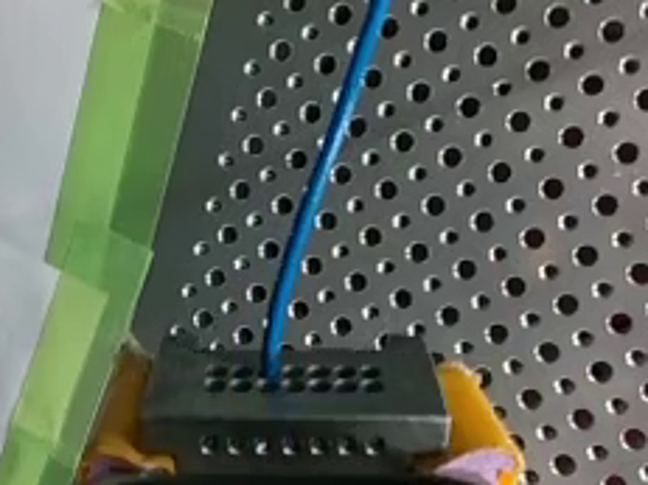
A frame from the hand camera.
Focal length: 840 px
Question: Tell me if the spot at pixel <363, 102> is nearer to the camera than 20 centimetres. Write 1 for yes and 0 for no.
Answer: 0

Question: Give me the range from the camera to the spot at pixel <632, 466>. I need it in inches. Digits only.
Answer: 13.0

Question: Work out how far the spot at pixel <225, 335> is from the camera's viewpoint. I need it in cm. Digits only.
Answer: 36.9

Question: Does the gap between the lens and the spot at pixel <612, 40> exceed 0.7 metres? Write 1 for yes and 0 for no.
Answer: 0

